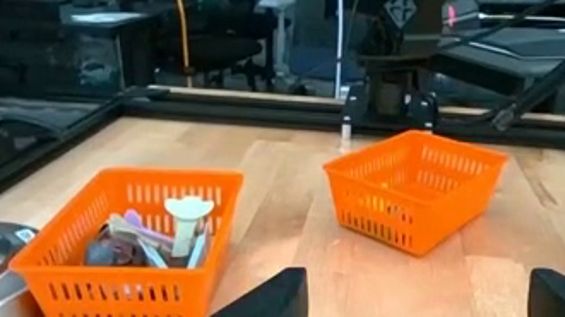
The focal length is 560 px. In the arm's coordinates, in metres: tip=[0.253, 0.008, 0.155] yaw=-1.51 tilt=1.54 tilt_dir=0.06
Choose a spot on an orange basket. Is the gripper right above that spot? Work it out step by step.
Orange basket: at (98, 300)
Where the gripper would land: below the picture
Offset right in the picture ≈ -0.161 m
Offset up in the picture ≈ 0.186 m
Picture right, in the arm's axes = (cos(yaw), sin(yaw)) = (cos(-1.51), sin(-1.51)) = (0.061, -0.998)
Picture up, in the arm's axes = (-sin(yaw), cos(yaw)) = (0.998, 0.061)
Move = offset right × picture right + offset up × picture up = -0.161 × (0.061, -0.998) + 0.186 × (0.998, 0.061) = (0.176, 0.172) m
New position = tip + move = (0.253, 0.008) + (0.176, 0.172) = (0.429, 0.180) m
Length of the move = √(0.176² + 0.172²) = 0.246 m
Lined up (within 0.02 m)? 0.246 ≥ 0.02, so no
